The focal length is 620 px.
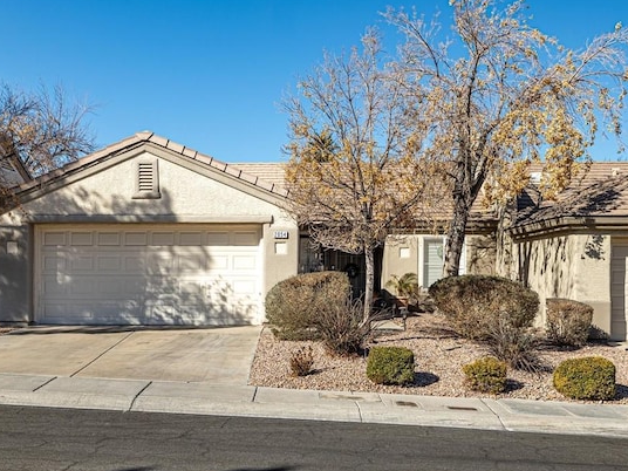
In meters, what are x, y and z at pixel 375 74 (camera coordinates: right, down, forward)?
(1.21, -3.18, 12.16)

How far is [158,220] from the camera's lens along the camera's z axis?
14.5m

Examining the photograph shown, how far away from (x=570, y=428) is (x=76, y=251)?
11.6m

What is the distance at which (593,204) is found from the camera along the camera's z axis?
1425 centimetres

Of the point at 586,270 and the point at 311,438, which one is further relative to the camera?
the point at 586,270

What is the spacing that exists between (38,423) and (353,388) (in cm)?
440

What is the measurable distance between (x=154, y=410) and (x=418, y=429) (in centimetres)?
341

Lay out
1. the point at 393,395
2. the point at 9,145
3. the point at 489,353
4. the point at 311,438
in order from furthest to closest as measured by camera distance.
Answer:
the point at 9,145 → the point at 489,353 → the point at 393,395 → the point at 311,438

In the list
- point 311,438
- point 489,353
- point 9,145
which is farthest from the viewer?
point 9,145

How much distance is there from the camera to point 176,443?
6537mm

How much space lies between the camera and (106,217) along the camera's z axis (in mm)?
14470

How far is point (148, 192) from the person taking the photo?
14.5m

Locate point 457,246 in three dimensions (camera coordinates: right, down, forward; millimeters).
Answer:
(3379, 262, 14570)

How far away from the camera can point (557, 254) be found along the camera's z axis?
14.6 meters

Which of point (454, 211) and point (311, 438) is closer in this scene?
point (311, 438)

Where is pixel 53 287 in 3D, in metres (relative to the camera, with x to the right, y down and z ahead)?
(-6.31, 1.26, 14.81)

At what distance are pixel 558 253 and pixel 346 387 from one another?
7547mm

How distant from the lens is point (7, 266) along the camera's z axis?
1440 centimetres

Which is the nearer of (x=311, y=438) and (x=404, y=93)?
(x=311, y=438)

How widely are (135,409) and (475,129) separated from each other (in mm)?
9112

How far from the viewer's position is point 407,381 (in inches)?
370

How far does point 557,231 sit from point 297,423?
932cm

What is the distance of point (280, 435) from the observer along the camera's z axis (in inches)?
276
